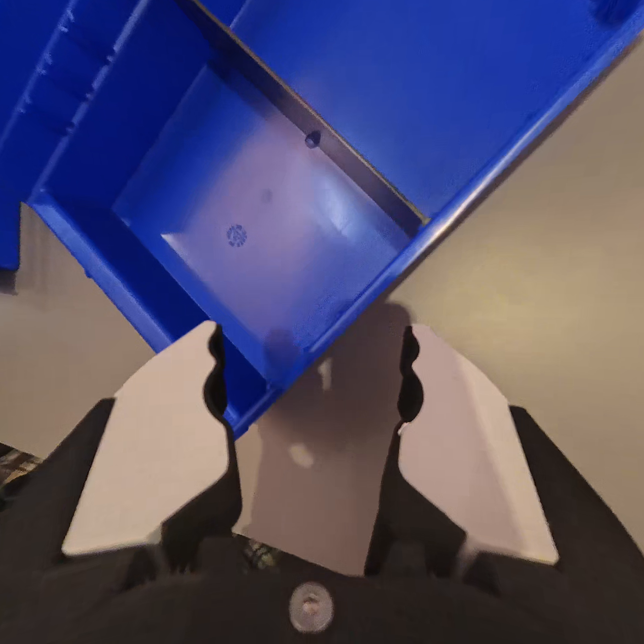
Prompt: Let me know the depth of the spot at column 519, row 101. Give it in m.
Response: 0.20 meters

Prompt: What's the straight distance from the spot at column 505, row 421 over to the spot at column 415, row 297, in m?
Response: 0.14 meters

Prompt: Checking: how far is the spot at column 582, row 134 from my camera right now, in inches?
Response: 8 inches

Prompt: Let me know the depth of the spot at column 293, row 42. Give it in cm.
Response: 24 centimeters

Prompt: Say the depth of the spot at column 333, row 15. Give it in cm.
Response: 23 centimeters

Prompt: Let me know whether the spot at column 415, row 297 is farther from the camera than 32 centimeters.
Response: No

